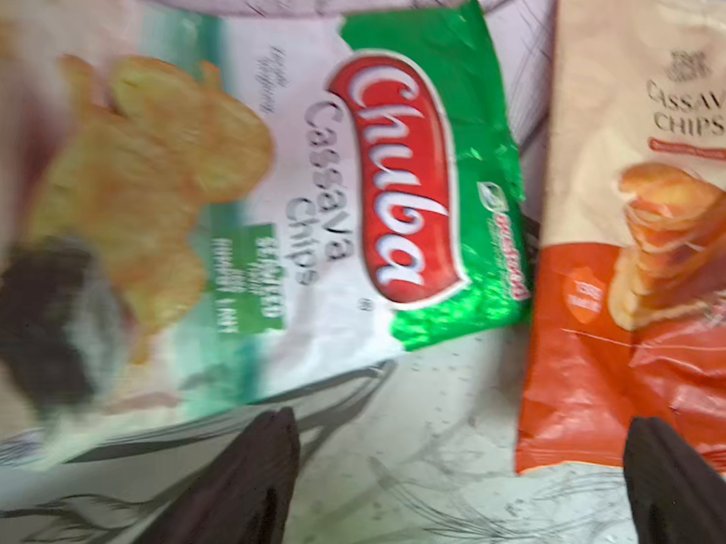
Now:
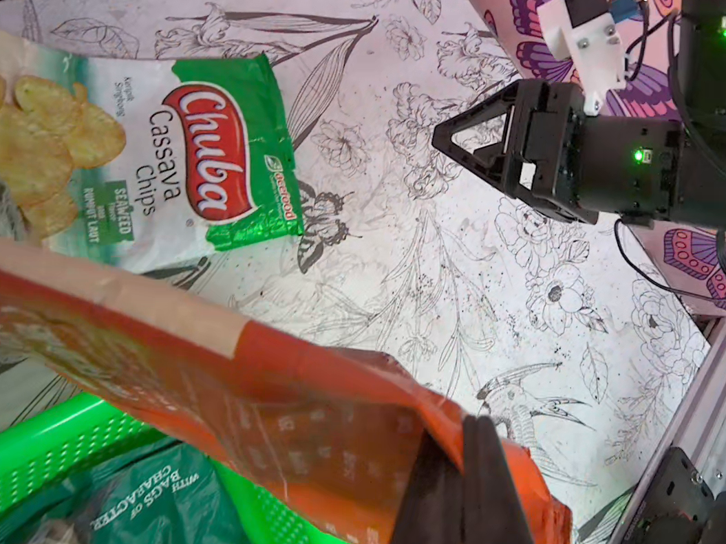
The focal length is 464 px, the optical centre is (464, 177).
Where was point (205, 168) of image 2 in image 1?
[388, 206]
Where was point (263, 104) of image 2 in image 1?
[473, 87]
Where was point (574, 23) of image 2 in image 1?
out of view
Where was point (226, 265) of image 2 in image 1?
[419, 368]
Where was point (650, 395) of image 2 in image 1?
out of view
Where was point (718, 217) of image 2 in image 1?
out of view
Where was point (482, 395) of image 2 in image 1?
out of view
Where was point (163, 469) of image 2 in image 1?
out of view
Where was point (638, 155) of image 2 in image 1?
out of view
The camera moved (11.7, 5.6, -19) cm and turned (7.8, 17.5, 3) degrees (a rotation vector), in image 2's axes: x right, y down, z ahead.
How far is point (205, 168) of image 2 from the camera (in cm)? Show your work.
In image 1: (388, 206)
Lens distortion: small
Corrected for the turn = (388, 206) rotated by (-7.8, -17.5, -3) degrees = (230, 286)
Parallax in y = 286 - 168 = 118 px
Pixels from centre = 286 - 177 = 109 px
Depth = (focal length * move down - pixels from centre * move ahead) / parallax = (464 * 5.6 - 109 * (-19)) / 118 = (2598.4 - (-2071)) / 118 = 4669.4 / 118 = 39.6 cm
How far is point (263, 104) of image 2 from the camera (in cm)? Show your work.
In image 1: (473, 87)
Lens distortion: small
Corrected for the turn = (473, 87) rotated by (-7.8, -17.5, -3) degrees = (325, 153)
Parallax in x = 325 - 263 = 62 px
Pixels from centre = 325 - 464 = -139 px
Depth = (focal length * move right - pixels from centre * move ahead) / parallax = (464 * 11.7 - (-139) * (-19)) / 62 = (5428.8 - 2641) / 62 = 2787.8 / 62 = 45.0 cm
